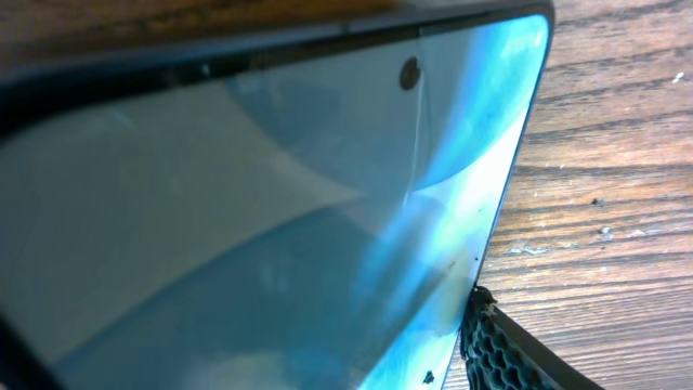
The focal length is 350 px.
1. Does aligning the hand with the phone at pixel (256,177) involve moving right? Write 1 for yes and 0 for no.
0
